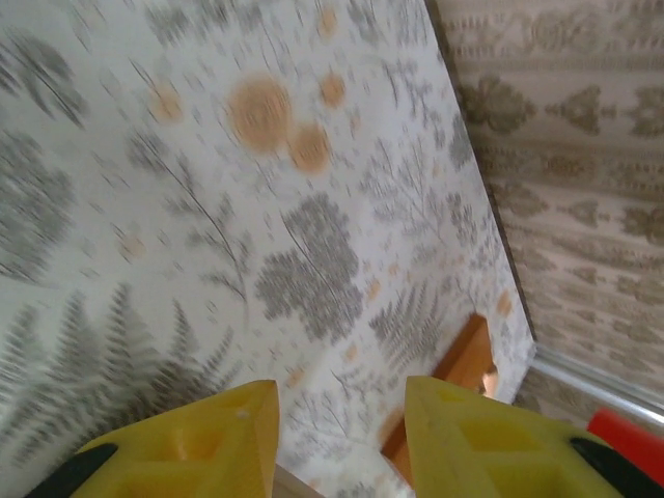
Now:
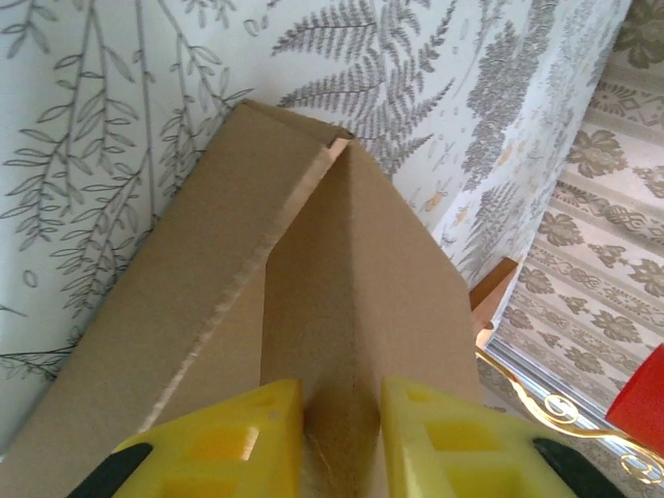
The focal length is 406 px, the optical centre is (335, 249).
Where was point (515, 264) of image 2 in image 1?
[482, 316]
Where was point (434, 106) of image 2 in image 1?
[224, 350]
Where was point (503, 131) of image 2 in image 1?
[348, 285]
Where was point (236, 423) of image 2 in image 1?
on the gripper
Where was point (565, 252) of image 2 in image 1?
[549, 276]
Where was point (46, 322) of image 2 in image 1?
out of view
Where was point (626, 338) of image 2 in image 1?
[652, 341]
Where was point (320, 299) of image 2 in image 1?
out of view
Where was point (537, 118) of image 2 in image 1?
[397, 239]
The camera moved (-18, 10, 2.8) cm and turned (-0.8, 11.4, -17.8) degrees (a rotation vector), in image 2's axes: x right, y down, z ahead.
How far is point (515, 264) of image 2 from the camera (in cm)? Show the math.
In image 1: (482, 316)
Lens distortion: small
Without the rotation = (482, 316) rotated by (0.8, -11.4, 17.8) degrees = (372, 335)
Shift in x = 372 - 515 = -143 px
Pixels from centre = 372 - 335 = 37 px
Depth = (focal length * move right - pixels from centre * move ahead) / shift = (406 * (-18) - 37 * 2.8) / (-143) = (-7308 - 103.6) / (-143) = -7411.6 / (-143) = 51.8 cm
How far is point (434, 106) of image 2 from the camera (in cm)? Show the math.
In image 1: (224, 350)
Lens distortion: small
Without the rotation = (224, 350) rotated by (0.8, -11.4, 17.8) degrees = (105, 297)
Shift in x = 105 - 434 = -329 px
Pixels from centre = 105 - 335 = -230 px
Depth = (focal length * move right - pixels from centre * move ahead) / shift = (406 * (-18) - (-230) * 2.8) / (-329) = (-7308 - (-644)) / (-329) = -6664 / (-329) = 20.3 cm
